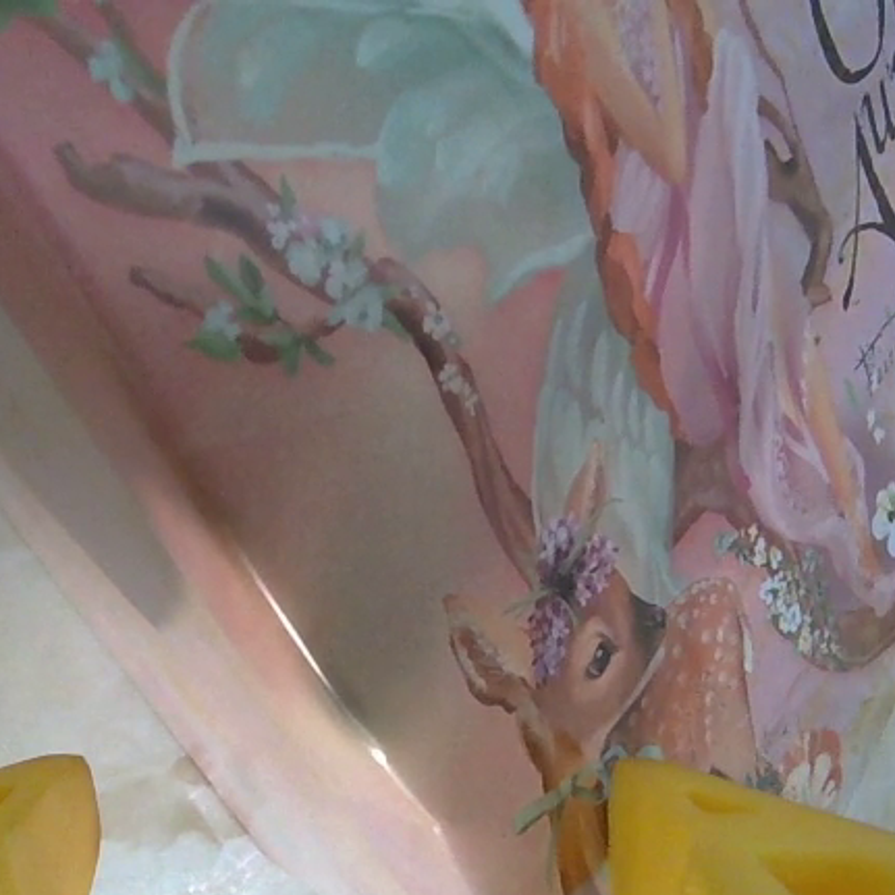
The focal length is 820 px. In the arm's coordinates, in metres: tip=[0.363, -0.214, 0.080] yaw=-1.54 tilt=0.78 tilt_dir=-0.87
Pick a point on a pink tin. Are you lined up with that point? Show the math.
Pink tin: pixel (374, 520)
Spot straight below the gripper: (346, 803)
Offset right in the picture ≈ -0.010 m (as if seen from straight overhead; perspective puts the point's pixel right of the landing spot)
Offset up in the picture ≈ 0.033 m
Picture right, in the arm's axes = (cos(yaw), sin(yaw)) = (cos(-1.54), sin(-1.54)) = (0.031, -1.000)
Picture up, in the arm's axes = (-sin(yaw), cos(yaw)) = (1.000, 0.031)
Move = offset right * picture right + offset up * picture up = -0.010 * (0.031, -1.000) + 0.033 * (1.000, 0.031) = (0.033, 0.011) m
Goal = tip + move = (0.363, -0.214) + (0.033, 0.011) = (0.396, -0.203) m
Length of the move = sqrt(0.033^2 + 0.011^2) = 0.035 m
Lined up (within 0.02 m)? 0.035 >= 0.02, so no
